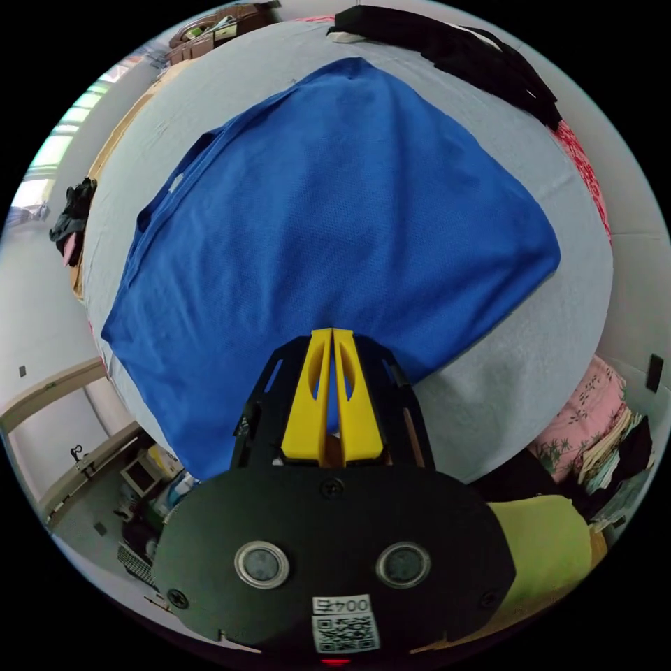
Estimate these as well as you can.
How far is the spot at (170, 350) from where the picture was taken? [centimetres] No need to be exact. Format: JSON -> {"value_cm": 26}
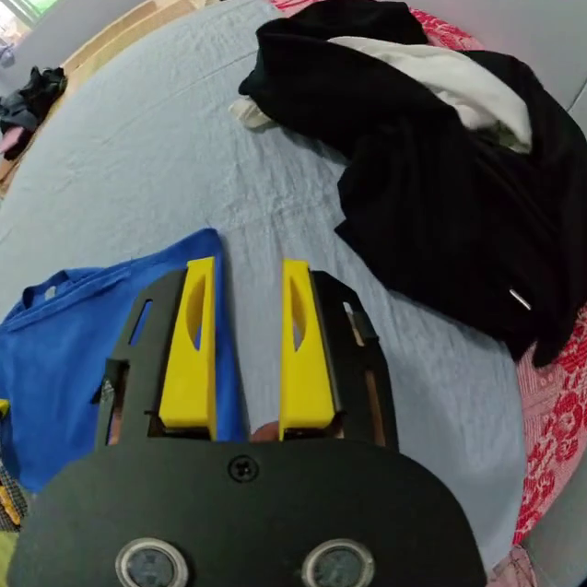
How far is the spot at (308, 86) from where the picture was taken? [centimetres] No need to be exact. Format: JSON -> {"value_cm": 23}
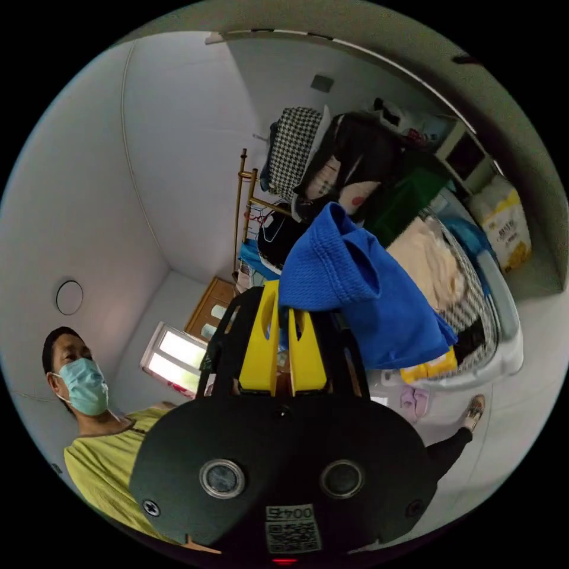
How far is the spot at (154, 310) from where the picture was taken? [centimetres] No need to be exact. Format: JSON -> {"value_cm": 294}
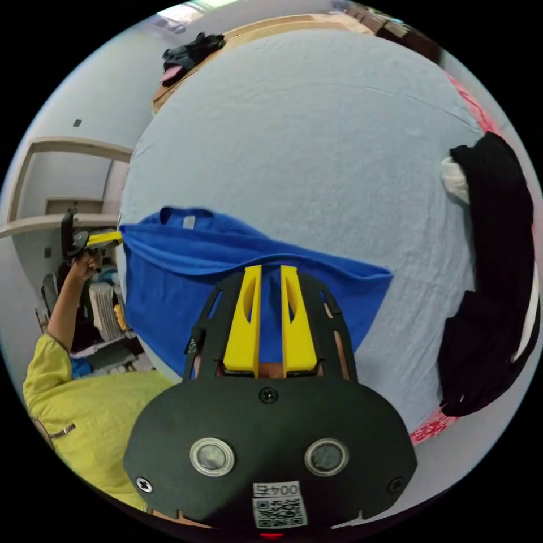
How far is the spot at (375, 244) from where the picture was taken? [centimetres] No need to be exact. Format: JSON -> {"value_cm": 20}
